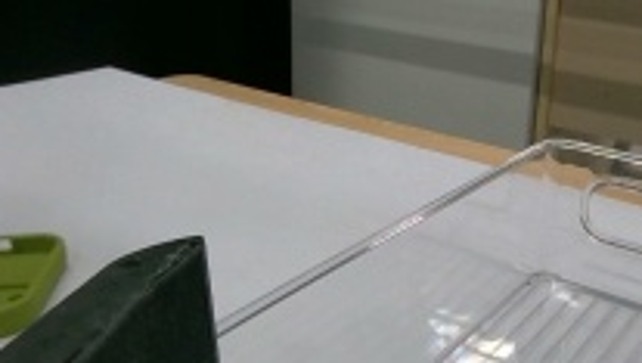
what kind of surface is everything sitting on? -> a table covered in white
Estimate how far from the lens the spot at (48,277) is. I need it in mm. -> Approx. 337 millimeters.
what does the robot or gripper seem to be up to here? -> maybe handling items on a table
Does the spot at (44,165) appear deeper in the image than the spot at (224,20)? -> No.
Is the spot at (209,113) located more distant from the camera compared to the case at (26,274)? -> Yes.
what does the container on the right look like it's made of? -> it looks like it's made of clear plastic.
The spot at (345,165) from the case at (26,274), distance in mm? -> Approx. 216 millimeters.
